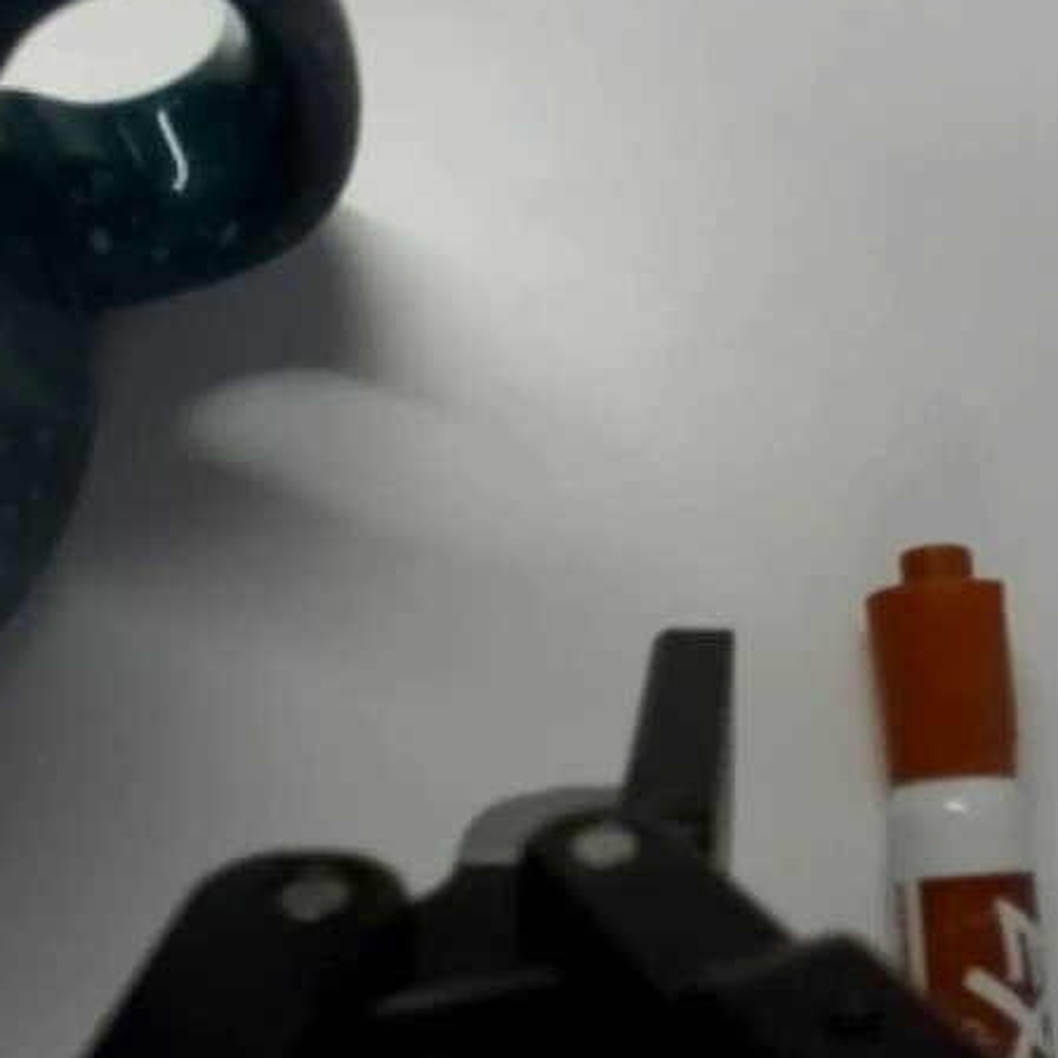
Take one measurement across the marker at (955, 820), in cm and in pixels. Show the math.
True size: about 1.6 cm
Edge pixels: (889, 828), (1025, 812)
Size in pixels = sqrt((1025 - 889)^2 + (828 - 812)^2) = 137 px
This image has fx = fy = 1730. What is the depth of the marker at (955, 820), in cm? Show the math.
Distance = focal length * true size / size in pixels = 1730 * 1.6 / 137 = 20.2 cm
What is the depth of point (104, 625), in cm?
20.4
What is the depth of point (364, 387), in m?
0.216
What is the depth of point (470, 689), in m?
0.209
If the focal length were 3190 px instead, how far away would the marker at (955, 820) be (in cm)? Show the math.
Distance = focal length * true size / size in pixels = 3190 * 1.6 / 137 = 37.3 cm
